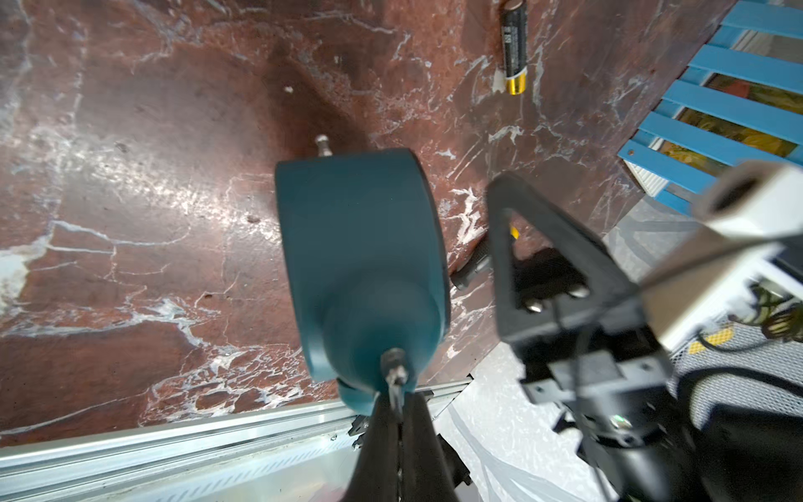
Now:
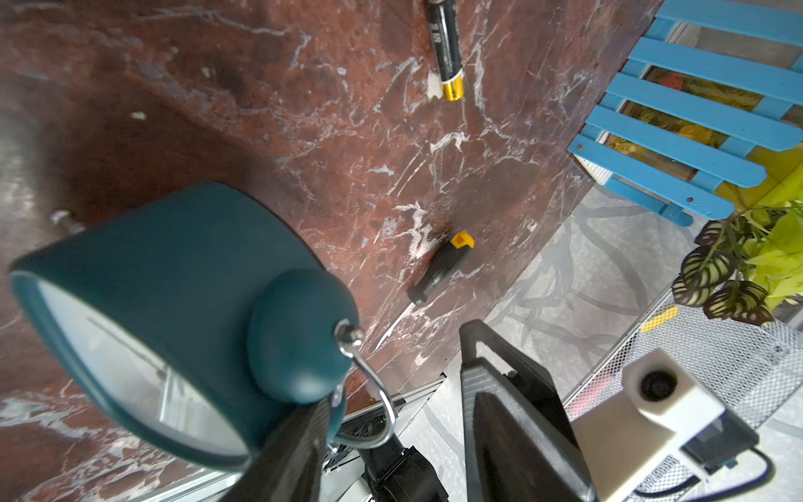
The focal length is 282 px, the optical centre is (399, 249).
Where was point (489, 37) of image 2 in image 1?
[551, 40]
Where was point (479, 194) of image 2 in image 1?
hidden
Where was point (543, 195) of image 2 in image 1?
[588, 199]
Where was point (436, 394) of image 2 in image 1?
[461, 395]
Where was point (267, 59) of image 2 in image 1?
[377, 52]
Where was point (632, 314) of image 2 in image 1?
hidden
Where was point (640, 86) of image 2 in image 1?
[701, 94]
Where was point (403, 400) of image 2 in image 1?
[431, 392]
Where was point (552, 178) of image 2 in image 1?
[599, 182]
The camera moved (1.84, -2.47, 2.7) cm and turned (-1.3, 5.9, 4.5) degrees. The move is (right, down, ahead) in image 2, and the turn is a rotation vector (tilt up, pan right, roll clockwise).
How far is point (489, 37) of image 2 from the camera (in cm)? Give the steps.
Match in image 1: (551, 40)
Lens distortion: small, but non-square pixels can throw off triangulation
Depth by eye ≈ 17.5 cm
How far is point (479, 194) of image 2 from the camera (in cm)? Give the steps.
Match in image 1: hidden, so can't triangulate
Depth by eye ≈ 28.4 cm
